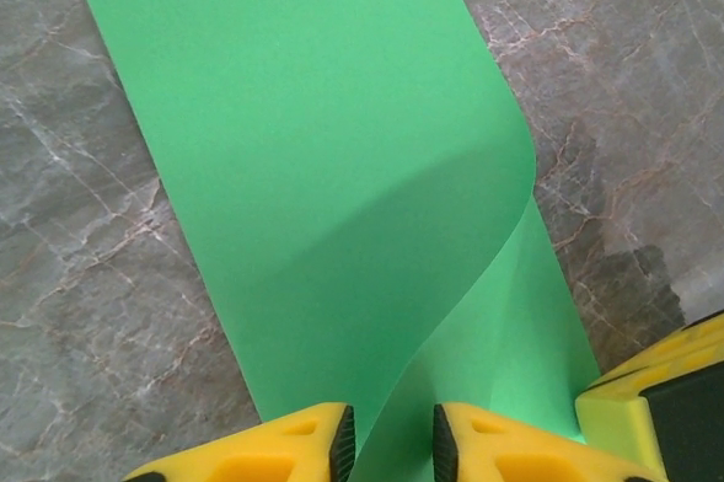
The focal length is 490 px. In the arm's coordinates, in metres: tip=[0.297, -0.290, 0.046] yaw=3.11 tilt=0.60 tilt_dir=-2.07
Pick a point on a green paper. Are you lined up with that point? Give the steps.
Green paper: at (334, 129)
Where the gripper would land if it went straight down: (357, 387)
Error right in the image ≈ -0.005 m
Error up in the image ≈ 0.068 m
Image right, in the arm's axes = (cos(yaw), sin(yaw)) = (cos(3.11), sin(3.11)) = (-1.000, 0.032)
Image up, in the arm's axes = (-sin(yaw), cos(yaw)) = (-0.032, -1.000)
Move = error right × image right + error up × image up = -0.005 × (-1.000, 0.032) + 0.068 × (-0.032, -1.000) = (0.003, -0.068) m
New position = tip + move = (0.297, -0.290) + (0.003, -0.068) = (0.300, -0.358) m
Length of the move = √(0.003² + (-0.068)²) = 0.068 m
Lined up (within 0.02 m)? 0.068 ≥ 0.02, so no
